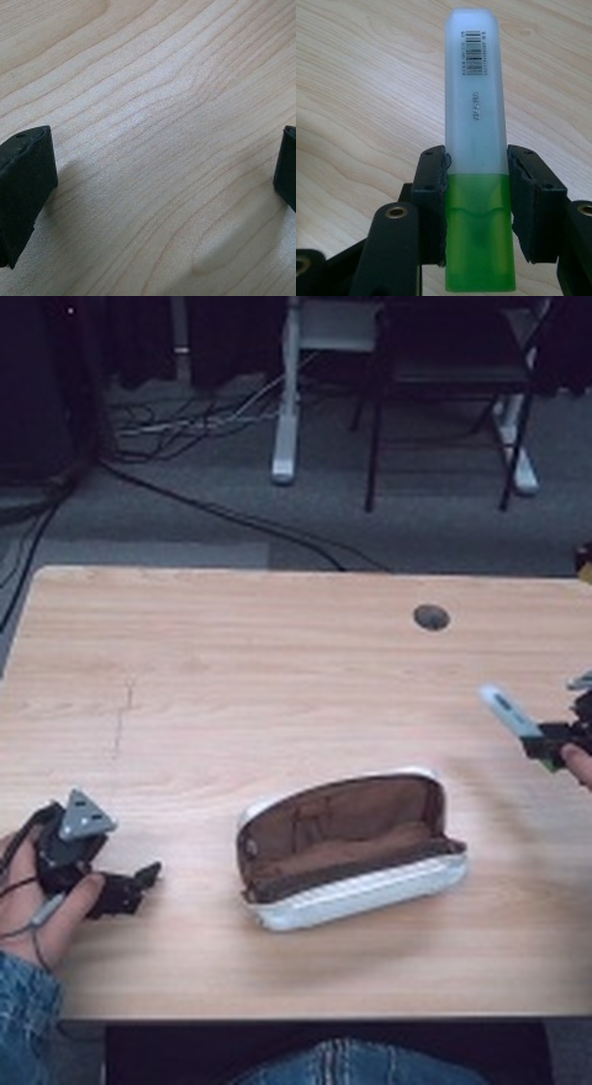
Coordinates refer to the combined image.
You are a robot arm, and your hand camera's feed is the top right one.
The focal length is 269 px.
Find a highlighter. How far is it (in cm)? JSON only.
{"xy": [476, 148], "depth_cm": 8.9}
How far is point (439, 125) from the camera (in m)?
0.205
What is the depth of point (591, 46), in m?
0.232
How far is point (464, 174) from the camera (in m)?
0.086
